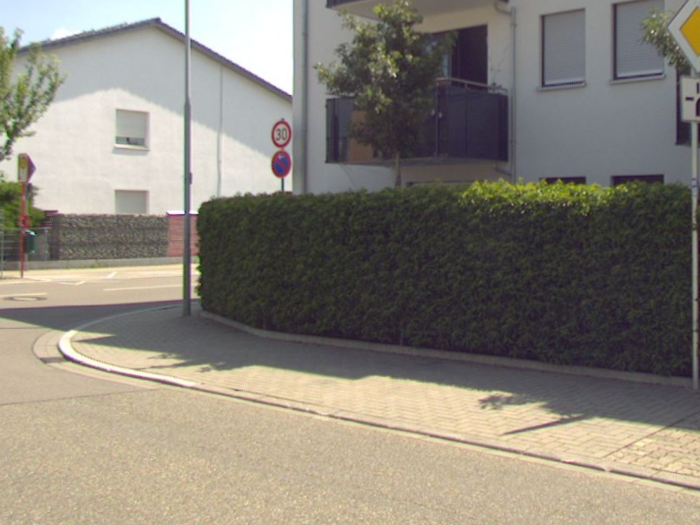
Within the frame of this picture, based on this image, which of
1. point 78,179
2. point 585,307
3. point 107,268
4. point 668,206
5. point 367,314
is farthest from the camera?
point 78,179

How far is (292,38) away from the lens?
760 inches

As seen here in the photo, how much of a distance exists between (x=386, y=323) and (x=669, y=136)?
5766 millimetres

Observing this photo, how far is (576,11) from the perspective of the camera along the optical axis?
573 inches

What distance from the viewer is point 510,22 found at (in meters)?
15.4

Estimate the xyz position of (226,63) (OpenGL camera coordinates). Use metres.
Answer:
(-4.88, 7.80, -36.10)

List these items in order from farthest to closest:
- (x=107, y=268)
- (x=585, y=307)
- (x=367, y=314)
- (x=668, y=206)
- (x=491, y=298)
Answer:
(x=107, y=268) > (x=367, y=314) > (x=491, y=298) > (x=585, y=307) > (x=668, y=206)

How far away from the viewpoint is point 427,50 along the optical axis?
39.6ft

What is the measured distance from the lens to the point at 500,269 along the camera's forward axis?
31.7 ft

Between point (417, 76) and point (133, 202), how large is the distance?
24183mm

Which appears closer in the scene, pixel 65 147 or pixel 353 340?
pixel 353 340

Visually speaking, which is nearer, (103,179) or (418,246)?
(418,246)

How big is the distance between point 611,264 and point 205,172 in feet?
94.0

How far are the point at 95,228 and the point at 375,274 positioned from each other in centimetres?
2065

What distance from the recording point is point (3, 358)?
11.3 meters

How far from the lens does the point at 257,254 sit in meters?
12.6

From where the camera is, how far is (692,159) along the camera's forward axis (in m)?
13.2

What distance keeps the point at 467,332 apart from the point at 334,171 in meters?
9.10

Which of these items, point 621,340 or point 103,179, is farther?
point 103,179

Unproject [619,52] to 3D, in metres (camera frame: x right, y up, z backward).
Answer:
(4.41, 3.32, -14.06)

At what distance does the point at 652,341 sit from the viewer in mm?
8472

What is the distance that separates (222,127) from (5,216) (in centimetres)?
1034

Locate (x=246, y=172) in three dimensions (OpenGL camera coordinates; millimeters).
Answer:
(-4212, 3643, -37473)
